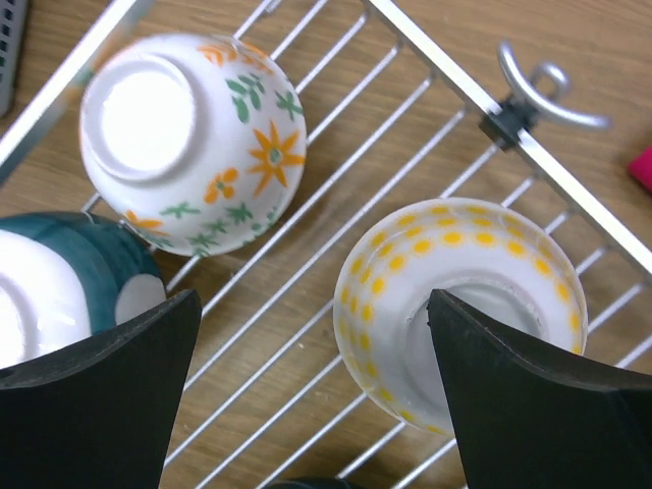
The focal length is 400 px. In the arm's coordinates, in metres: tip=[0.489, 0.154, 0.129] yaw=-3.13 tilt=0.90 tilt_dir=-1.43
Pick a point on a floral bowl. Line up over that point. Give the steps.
Floral bowl: at (194, 122)
Where the gripper would land: (347, 280)
Gap right in the image: about -0.050 m
Gap up in the image: about 0.073 m
Image right, in the arm's axes = (cos(yaw), sin(yaw)) = (cos(-3.13), sin(-3.13)) = (-1.000, -0.012)
Image up, in the arm's axes = (-sin(yaw), cos(yaw)) = (0.012, -1.000)
Move = gap right * image right + gap up * image up = -0.050 * (-1.000, -0.012) + 0.073 * (0.012, -1.000) = (0.051, -0.072) m
Goal = tip + move = (0.489, 0.154) + (0.051, -0.072) = (0.540, 0.082) m
Distance to move = sqrt(0.051^2 + (-0.072)^2) = 0.088 m
Lined up already (within 0.02 m)? 0.088 >= 0.02, so no
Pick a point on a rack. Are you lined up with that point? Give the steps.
Rack: at (198, 396)
Where the gripper would land: (347, 280)
Gap right in the image: about -0.105 m
Gap up in the image: about -0.080 m
Image right, in the arm's axes = (cos(yaw), sin(yaw)) = (cos(-3.13), sin(-3.13)) = (-1.000, -0.012)
Image up, in the arm's axes = (-sin(yaw), cos(yaw)) = (0.012, -1.000)
Move = gap right * image right + gap up * image up = -0.105 * (-1.000, -0.012) + (-0.080) * (0.012, -1.000) = (0.104, 0.081) m
Goal = tip + move = (0.489, 0.154) + (0.104, 0.081) = (0.593, 0.235) m
Distance to move = sqrt(0.104^2 + 0.081^2) = 0.132 m
Lined up (within 0.02 m)? 0.132 >= 0.02, so no
